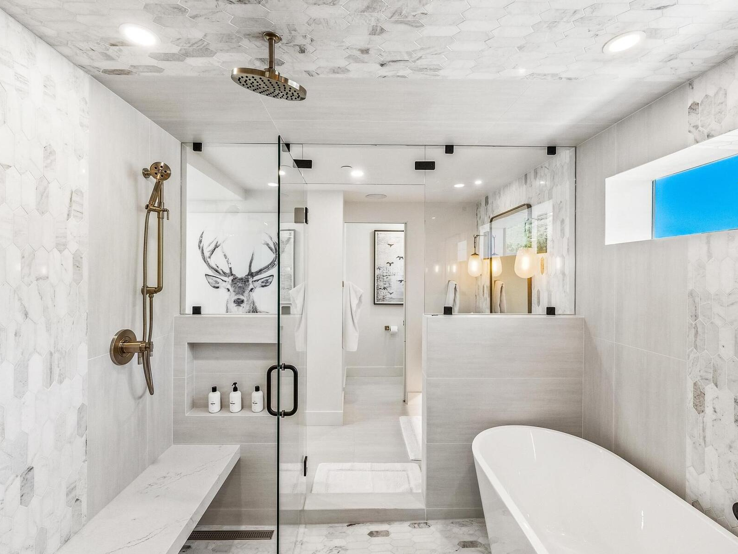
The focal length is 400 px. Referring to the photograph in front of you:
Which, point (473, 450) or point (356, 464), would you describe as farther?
point (356, 464)

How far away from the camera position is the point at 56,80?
1383 mm

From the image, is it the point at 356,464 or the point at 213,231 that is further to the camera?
the point at 356,464

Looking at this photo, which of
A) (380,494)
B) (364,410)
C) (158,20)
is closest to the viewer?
(158,20)

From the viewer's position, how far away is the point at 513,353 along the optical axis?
242cm

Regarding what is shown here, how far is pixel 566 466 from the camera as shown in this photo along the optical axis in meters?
2.15

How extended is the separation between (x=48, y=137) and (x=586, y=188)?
2.63 m

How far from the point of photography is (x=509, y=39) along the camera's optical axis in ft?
4.43

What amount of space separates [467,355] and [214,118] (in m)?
1.91

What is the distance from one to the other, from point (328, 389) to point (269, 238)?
1735mm

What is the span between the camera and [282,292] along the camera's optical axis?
1850 millimetres

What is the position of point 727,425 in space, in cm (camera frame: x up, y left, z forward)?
(-56, -135, 154)

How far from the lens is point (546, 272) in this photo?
100 inches

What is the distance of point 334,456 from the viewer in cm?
300

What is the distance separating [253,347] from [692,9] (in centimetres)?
235

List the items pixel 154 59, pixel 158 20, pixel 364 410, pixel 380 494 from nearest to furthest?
pixel 158 20, pixel 154 59, pixel 380 494, pixel 364 410

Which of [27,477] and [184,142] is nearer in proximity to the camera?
[27,477]

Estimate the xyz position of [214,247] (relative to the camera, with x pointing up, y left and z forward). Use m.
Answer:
(0.17, 0.91, 2.34)

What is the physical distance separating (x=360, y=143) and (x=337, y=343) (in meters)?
1.84

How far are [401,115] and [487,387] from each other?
1607 mm

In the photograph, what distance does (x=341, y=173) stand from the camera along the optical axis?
2.98 m

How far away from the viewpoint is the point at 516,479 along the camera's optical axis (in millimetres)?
2149

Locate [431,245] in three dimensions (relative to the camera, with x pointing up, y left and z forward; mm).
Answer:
(194, -387, 2522)
